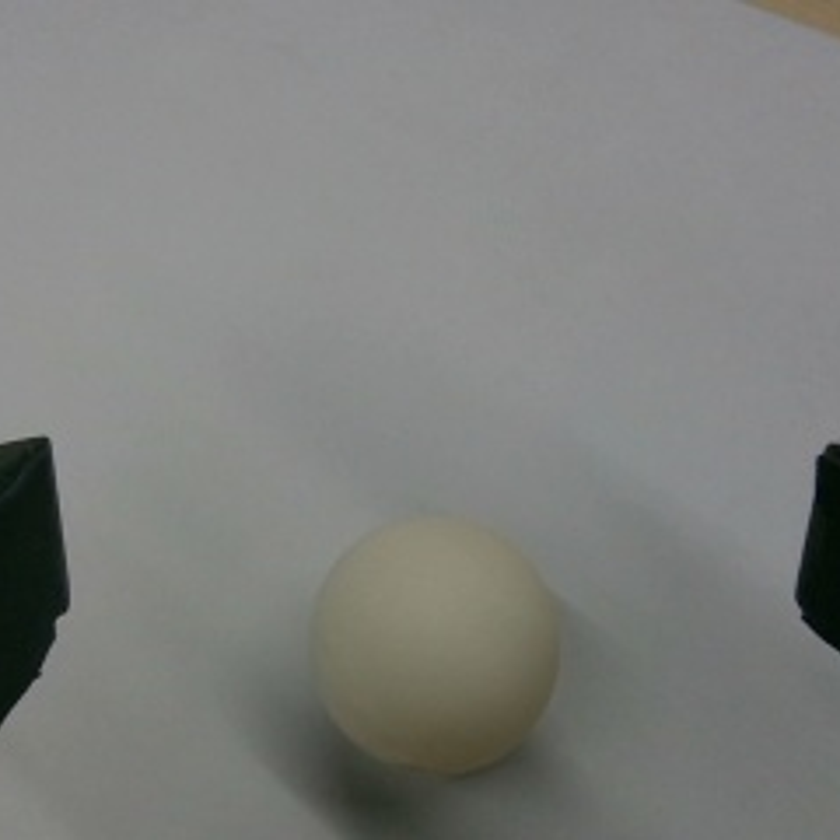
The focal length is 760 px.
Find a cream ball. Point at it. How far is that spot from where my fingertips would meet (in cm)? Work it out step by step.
Where the fingertips would meet: pixel (426, 463), depth: about 11.2 cm
Cream ball: pixel (435, 642), depth: about 11.1 cm
Ahead = object depth - fingertip depth = 11.1 - 11.2 = -0.1 cm
Right of the fingertips: about 0.1 cm
Down from the fingertips: about 2.6 cm
Straight-line distance = sqrt(ahead^2 + right^2 + down^2) = sqrt((-0.1)^2 + 0.1^2 + 2.6^2) = 2.6 cm
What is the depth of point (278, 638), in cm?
14.5
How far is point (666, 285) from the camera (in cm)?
19.9
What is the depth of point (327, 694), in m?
0.12
